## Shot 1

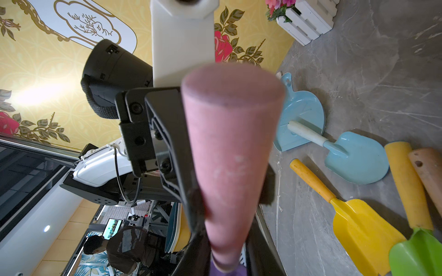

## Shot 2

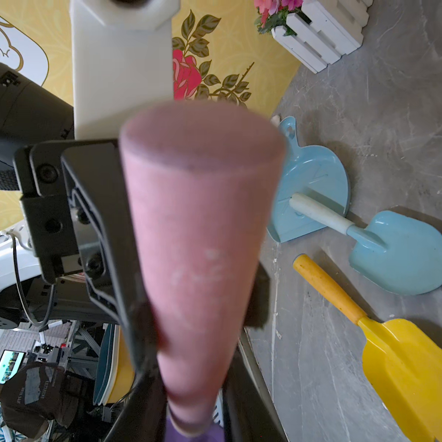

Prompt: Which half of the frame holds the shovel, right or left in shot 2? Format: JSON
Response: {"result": "right"}

